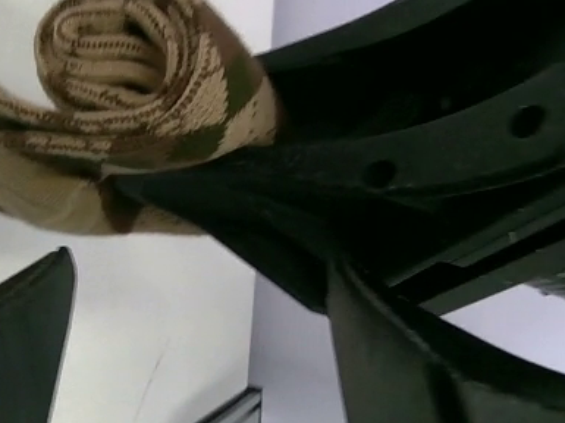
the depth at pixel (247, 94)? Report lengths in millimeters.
138
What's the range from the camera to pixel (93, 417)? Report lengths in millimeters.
358
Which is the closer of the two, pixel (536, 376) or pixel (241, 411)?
pixel (536, 376)
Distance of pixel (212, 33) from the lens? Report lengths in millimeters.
125
